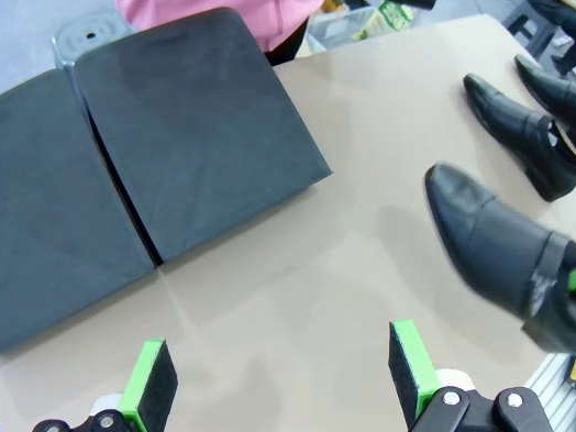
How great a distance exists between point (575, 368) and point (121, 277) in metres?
0.807

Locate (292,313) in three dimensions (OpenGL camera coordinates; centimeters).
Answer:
(0.6, -11.0, -44.2)

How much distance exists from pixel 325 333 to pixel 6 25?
236.1 centimetres

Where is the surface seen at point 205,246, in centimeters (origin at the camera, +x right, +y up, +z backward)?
(-9.5, -3.5, -45.2)

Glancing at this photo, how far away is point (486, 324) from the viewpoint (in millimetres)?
484

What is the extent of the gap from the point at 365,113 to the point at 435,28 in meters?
0.338

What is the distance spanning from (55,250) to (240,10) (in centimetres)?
42.6

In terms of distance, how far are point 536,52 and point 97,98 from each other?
262.4cm

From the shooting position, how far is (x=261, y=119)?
1.443 feet

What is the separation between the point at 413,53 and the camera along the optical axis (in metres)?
0.674

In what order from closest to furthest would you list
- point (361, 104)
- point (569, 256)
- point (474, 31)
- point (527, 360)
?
point (569, 256)
point (527, 360)
point (361, 104)
point (474, 31)

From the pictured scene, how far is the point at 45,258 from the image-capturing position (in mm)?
337

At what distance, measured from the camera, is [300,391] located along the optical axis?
0.407 meters

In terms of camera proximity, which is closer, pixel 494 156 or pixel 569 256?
pixel 569 256

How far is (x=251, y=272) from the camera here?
0.451 meters

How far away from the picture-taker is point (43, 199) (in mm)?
345

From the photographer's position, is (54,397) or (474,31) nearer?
(54,397)

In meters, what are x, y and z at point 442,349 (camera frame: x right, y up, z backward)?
(0.195, -0.166, -0.458)

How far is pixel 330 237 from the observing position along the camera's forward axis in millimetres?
489

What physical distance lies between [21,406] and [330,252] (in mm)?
407

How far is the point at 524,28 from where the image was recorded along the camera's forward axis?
219.5cm

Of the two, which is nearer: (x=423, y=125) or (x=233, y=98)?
(x=233, y=98)

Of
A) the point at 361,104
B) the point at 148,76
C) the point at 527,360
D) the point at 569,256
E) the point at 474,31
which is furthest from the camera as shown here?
the point at 474,31
